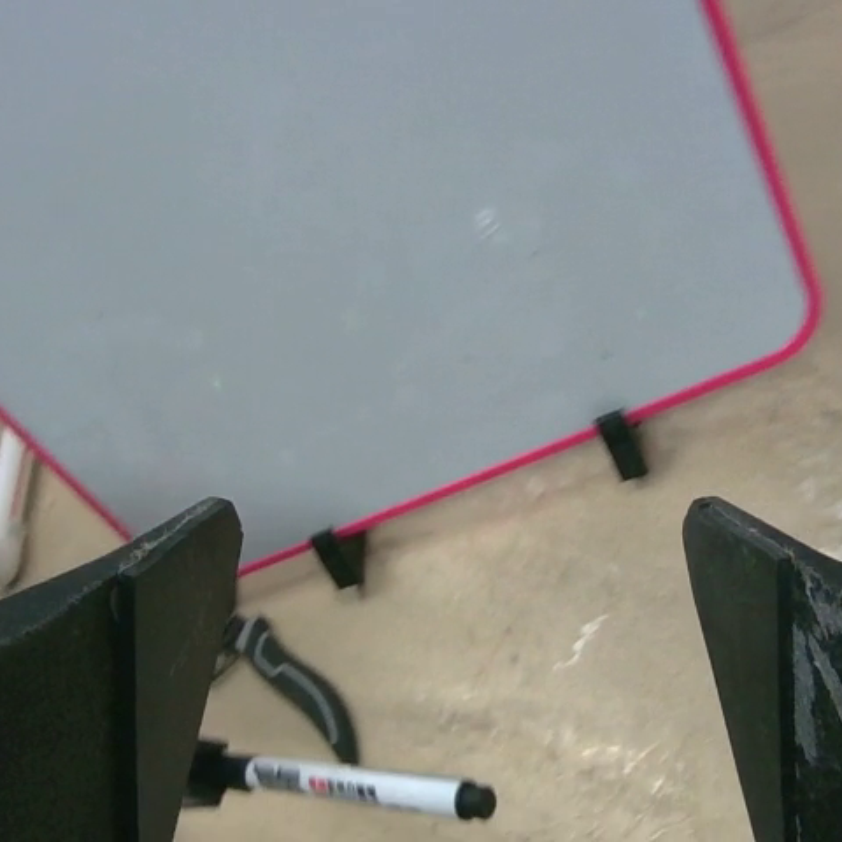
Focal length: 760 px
Prompt: In the direction the gripper is pointing, how far off is the whiteboard at x=299, y=244?
Response: 17.2 centimeters.

Prompt: My fingers vs the whiteboard at x=299, y=244: how far apart, left to right?
Response: 6.4 centimeters left, roughly.

